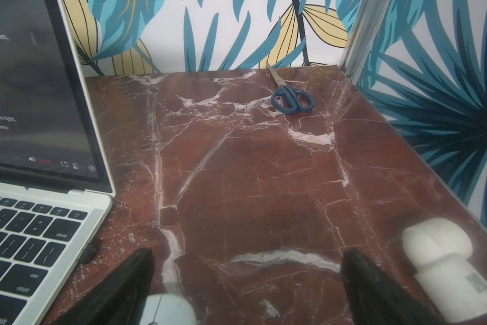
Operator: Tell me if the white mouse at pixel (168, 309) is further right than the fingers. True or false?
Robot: false
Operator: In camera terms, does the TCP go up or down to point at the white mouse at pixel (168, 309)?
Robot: Down.
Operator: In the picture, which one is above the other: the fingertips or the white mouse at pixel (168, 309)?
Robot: In the picture, the fingertips are above the white mouse at pixel (168, 309).
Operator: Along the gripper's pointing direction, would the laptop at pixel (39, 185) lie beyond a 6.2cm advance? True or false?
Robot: true
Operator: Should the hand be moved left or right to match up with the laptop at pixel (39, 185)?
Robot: Should be left.
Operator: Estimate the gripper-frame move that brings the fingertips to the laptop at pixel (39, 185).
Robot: Go 22.0cm left, 4.4cm down and 10.6cm forward.
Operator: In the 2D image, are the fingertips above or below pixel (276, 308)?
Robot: In the 2D image, the fingertips are above pixel (276, 308).
